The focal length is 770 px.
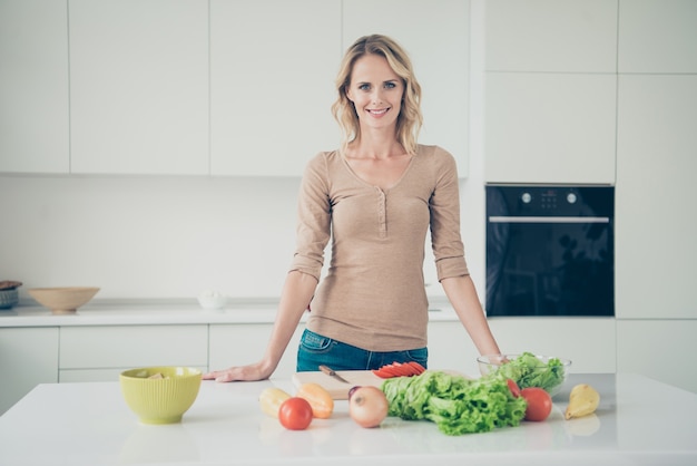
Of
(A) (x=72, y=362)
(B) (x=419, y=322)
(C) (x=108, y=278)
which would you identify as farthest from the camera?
(C) (x=108, y=278)

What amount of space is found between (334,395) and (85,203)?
102 inches

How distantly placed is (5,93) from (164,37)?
0.73m

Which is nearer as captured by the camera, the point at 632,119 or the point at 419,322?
the point at 419,322

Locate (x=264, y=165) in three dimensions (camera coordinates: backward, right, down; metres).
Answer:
(-3.53, -0.38, -0.31)

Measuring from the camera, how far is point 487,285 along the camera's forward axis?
3328 millimetres

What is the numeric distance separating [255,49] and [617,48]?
1602mm

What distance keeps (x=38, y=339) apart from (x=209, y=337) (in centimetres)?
69

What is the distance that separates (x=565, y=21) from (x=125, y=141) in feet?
6.57

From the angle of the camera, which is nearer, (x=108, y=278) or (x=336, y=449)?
(x=336, y=449)

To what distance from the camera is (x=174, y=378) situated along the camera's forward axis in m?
1.39

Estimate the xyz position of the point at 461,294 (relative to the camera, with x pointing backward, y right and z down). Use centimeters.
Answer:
(-209, 31, 17)

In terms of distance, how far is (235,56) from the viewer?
3498 millimetres

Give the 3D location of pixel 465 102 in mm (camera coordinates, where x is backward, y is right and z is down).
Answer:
(-3617, 550, -612)

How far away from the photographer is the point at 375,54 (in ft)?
7.11

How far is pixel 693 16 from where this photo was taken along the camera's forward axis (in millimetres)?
3389

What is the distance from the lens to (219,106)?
3500mm

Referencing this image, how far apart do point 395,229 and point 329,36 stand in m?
1.68

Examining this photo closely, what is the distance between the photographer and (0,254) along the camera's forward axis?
3.73m

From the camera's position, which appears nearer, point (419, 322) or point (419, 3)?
point (419, 322)

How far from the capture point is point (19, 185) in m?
3.74

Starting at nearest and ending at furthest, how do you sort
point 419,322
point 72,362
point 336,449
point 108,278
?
point 336,449 < point 419,322 < point 72,362 < point 108,278

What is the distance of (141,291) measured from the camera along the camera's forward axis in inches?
150
